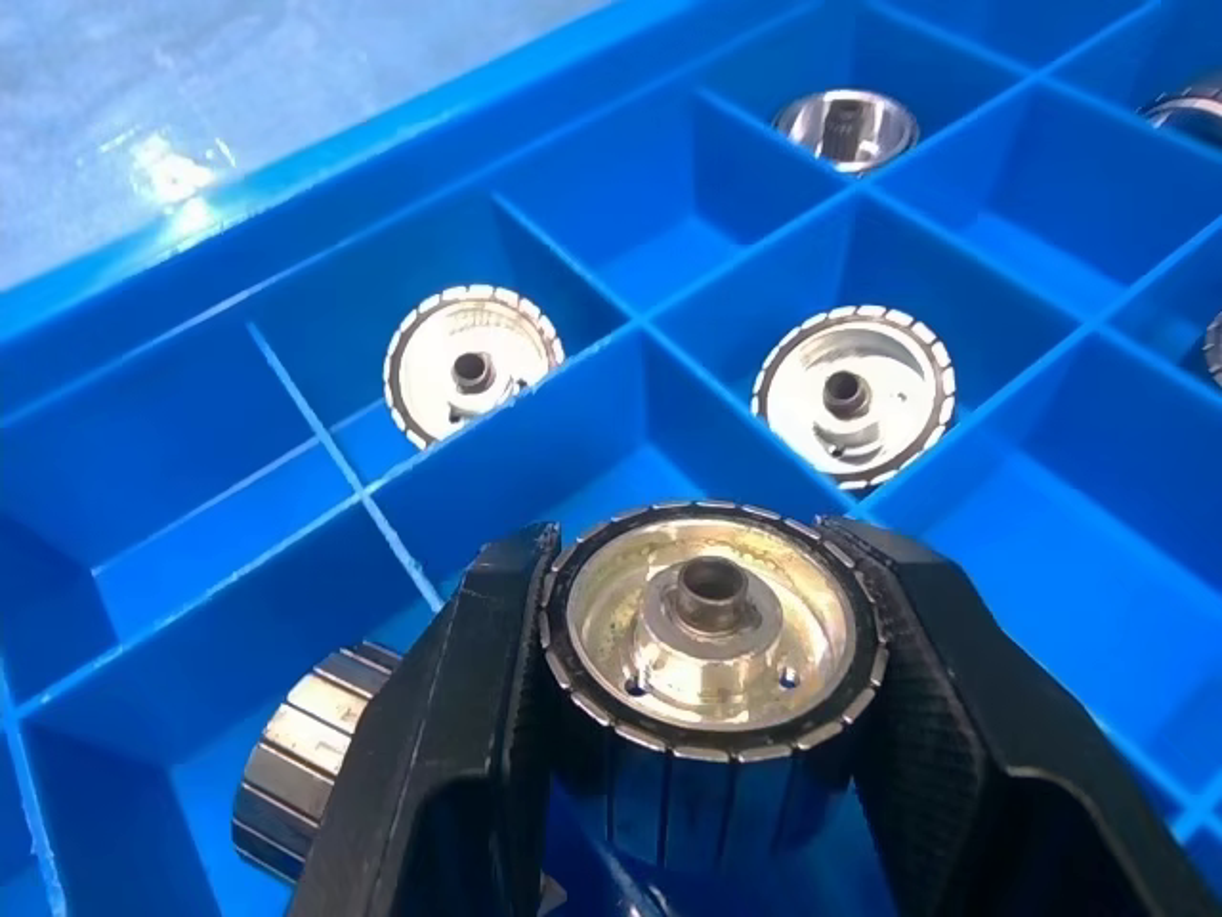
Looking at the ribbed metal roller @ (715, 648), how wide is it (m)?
The ribbed metal roller @ (715, 648): about 0.031 metres.
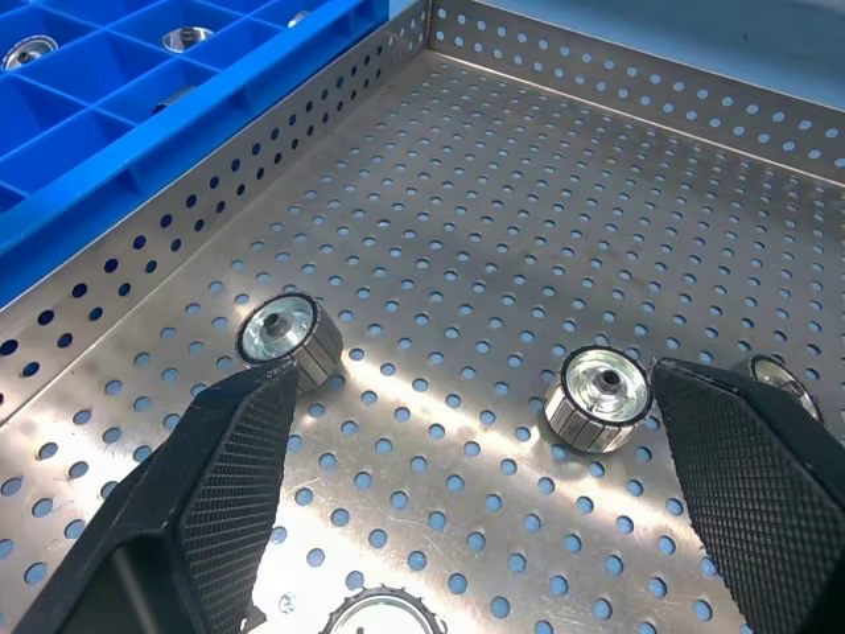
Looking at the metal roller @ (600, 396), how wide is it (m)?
The metal roller @ (600, 396): about 0.032 metres.
